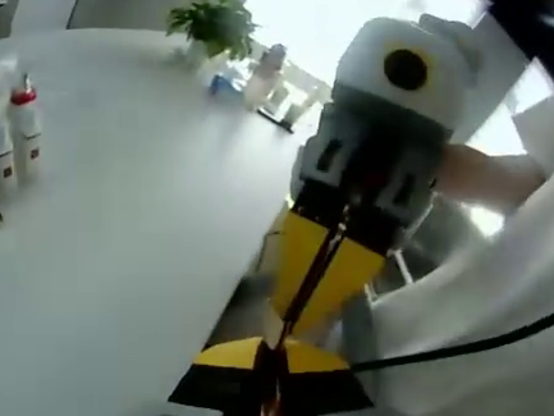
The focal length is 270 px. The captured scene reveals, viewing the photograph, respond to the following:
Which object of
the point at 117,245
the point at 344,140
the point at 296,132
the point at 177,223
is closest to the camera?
the point at 344,140

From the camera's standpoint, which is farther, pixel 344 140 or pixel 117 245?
pixel 117 245

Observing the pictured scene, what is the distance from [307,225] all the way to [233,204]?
387mm

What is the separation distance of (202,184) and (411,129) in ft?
1.36

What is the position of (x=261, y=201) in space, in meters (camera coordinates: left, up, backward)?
(0.032, 0.013, -0.559)

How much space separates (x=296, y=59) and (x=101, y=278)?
2307mm

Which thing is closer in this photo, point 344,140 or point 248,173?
point 344,140

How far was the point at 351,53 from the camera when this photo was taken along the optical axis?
11.8cm

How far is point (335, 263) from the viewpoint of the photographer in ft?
0.41

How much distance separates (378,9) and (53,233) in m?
2.51

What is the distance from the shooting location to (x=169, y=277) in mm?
324

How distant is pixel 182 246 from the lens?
370mm

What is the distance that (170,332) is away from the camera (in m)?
0.27

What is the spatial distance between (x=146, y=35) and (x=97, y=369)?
1.46 metres

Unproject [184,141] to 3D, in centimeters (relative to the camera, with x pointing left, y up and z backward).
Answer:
(20.3, 14.8, -56.4)

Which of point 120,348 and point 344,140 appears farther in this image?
point 120,348

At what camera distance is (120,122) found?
487 millimetres

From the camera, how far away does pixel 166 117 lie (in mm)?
596

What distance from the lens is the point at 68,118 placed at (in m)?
0.40

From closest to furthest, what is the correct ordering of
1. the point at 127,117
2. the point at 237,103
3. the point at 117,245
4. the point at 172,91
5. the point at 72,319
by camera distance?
the point at 72,319, the point at 117,245, the point at 127,117, the point at 172,91, the point at 237,103

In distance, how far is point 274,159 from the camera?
743mm

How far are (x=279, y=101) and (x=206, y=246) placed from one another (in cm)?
90.6

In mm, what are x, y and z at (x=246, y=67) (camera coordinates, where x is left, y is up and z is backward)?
(147, 686, -1187)
